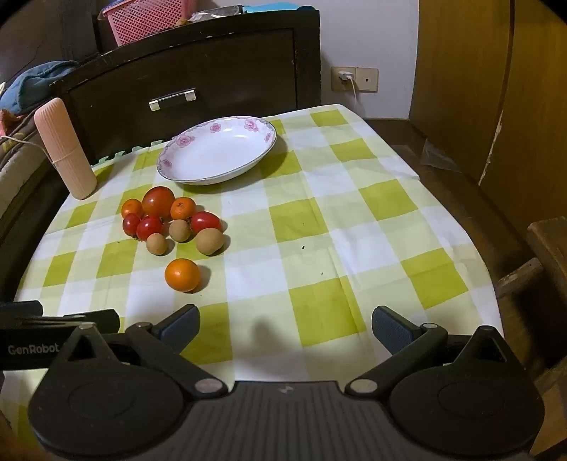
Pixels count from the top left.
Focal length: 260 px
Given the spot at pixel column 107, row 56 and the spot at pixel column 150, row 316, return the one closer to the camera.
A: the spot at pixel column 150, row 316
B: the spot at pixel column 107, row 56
A
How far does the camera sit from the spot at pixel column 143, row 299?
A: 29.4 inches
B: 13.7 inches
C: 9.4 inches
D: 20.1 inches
C
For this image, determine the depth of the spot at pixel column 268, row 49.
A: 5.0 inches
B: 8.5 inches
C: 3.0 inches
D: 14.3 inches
D
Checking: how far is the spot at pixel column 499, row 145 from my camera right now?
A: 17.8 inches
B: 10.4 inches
A
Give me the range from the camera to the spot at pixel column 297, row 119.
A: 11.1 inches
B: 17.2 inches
B
